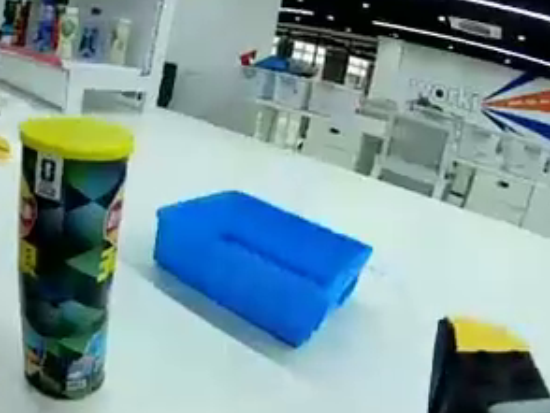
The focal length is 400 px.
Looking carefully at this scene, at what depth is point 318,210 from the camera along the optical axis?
33.11 inches

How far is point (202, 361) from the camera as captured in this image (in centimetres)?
35.1

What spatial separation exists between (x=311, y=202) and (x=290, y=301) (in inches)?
19.68

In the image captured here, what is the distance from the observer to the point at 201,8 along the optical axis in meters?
2.848

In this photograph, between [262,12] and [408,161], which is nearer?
[408,161]

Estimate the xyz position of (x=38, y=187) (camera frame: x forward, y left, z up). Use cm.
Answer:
(18.3, 12.4, 0.6)

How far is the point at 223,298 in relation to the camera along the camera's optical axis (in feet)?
1.445

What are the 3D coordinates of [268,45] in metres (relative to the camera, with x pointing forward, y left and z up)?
(3.666, 0.033, 1.572)

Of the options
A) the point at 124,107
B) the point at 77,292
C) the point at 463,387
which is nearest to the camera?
the point at 463,387

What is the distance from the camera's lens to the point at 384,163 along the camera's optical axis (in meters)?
2.546

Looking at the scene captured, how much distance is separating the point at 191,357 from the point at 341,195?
0.698 metres

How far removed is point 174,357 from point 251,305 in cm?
10.6

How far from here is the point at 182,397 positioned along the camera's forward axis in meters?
0.303

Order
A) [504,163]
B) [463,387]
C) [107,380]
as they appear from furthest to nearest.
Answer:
[504,163], [107,380], [463,387]

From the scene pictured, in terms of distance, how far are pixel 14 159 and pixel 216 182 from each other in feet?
1.408

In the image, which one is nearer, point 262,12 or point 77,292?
point 77,292

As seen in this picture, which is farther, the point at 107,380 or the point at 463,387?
the point at 107,380

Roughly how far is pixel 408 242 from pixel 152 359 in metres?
0.580

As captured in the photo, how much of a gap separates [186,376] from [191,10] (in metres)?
3.153

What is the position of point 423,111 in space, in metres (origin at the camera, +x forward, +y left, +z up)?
(2.371, -0.975, 0.566)

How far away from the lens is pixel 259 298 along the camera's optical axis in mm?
412

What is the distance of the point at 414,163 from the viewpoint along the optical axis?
2.440m

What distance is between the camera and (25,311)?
0.218 metres
